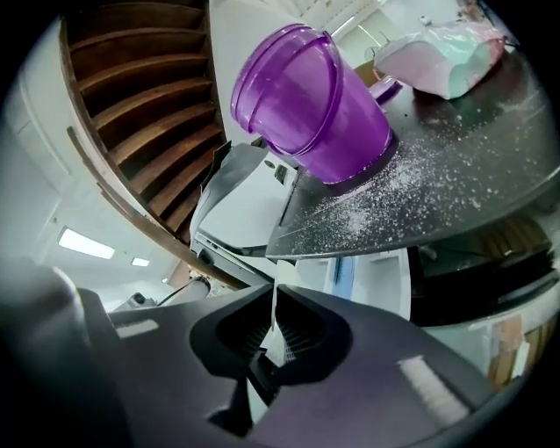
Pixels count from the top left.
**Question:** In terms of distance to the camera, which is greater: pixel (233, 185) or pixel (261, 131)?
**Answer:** pixel (233, 185)

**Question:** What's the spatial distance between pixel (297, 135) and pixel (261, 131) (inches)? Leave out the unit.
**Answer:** 1.9

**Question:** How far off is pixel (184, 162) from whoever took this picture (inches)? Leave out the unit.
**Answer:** 41.8

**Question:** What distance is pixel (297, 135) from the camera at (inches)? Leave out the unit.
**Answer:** 4.9

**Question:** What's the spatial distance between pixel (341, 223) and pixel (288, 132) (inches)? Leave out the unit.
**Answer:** 4.4

